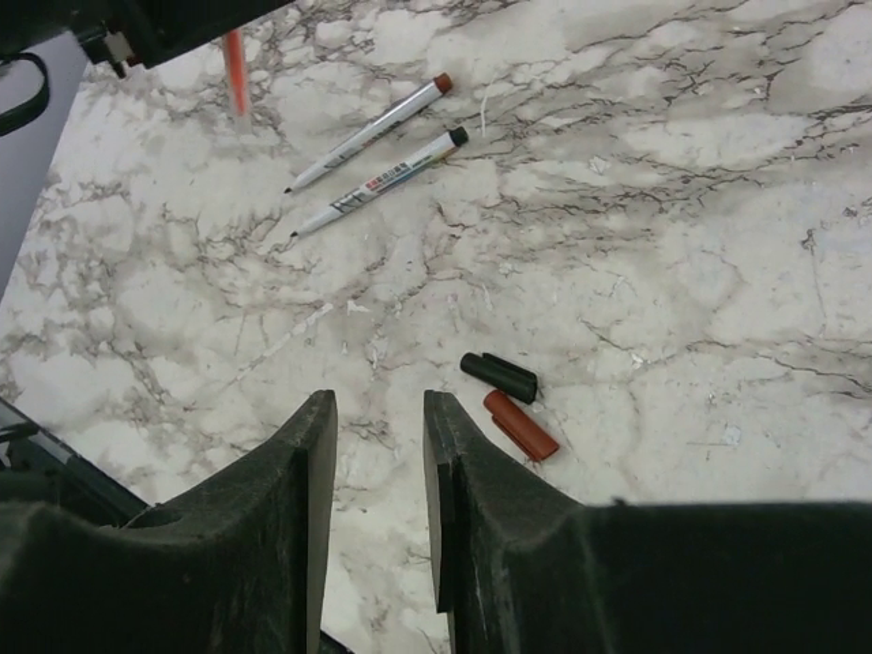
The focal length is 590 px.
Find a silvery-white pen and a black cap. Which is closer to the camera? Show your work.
Silvery-white pen: at (435, 89), depth ~ 35.1 cm
Black cap: at (491, 368), depth ~ 28.9 cm
Depths: 28.9 < 35.1
Answer: black cap
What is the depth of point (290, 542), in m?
0.08
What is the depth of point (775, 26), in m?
0.26
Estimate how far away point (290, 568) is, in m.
0.08
